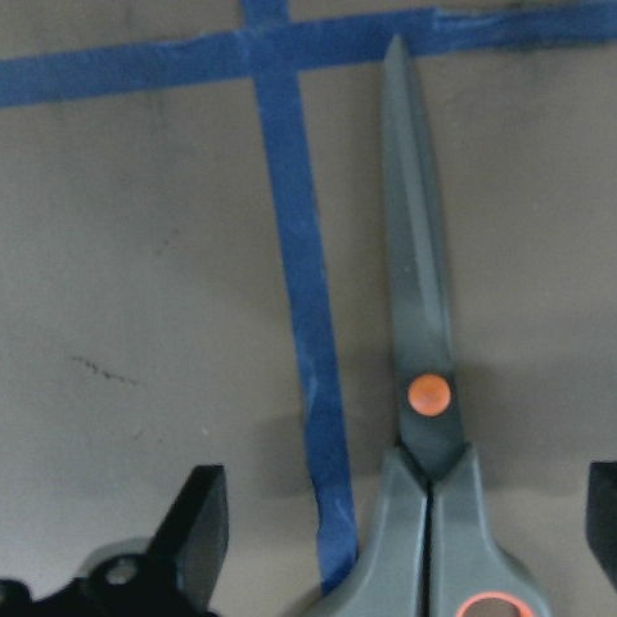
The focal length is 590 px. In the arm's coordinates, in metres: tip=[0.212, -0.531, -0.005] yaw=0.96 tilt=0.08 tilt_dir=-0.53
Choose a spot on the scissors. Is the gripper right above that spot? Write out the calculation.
Scissors: pixel (432, 562)
Where the gripper would land: (403, 523)
Offset right in the image: about 0.008 m
Offset up in the image: about -0.006 m
Image right, in the arm's axes = (cos(yaw), sin(yaw)) = (cos(0.96), sin(0.96)) = (0.574, 0.819)
Image up, in the arm's axes = (-sin(yaw), cos(yaw)) = (-0.819, 0.574)
Move = offset right * image right + offset up * image up = 0.008 * (0.574, 0.819) + (-0.006) * (-0.819, 0.574) = (0.010, 0.003) m
Target = tip + move = (0.212, -0.531) + (0.010, 0.003) = (0.222, -0.528) m
Length of the move = sqrt(0.010^2 + 0.003^2) = 0.010 m
Lined up (within 0.02 m)? 0.010 < 0.02, so yes
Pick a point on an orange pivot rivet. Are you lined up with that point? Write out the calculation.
Orange pivot rivet: pixel (428, 392)
Where the gripper would land: (403, 523)
Offset right in the image: about 0.006 m
Offset up in the image: about 0.040 m
Image right, in the arm's axes = (cos(yaw), sin(yaw)) = (cos(0.96), sin(0.96)) = (0.574, 0.819)
Image up, in the arm's axes = (-sin(yaw), cos(yaw)) = (-0.819, 0.574)
Move = offset right * image right + offset up * image up = 0.006 * (0.574, 0.819) + 0.040 * (-0.819, 0.574) = (-0.029, 0.028) m
Target = tip + move = (0.212, -0.531) + (-0.029, 0.028) = (0.183, -0.503) m
Length of the move = sqrt((-0.029)^2 + 0.028^2) = 0.040 m
Lined up (within 0.02 m)? 0.040 >= 0.02, so no
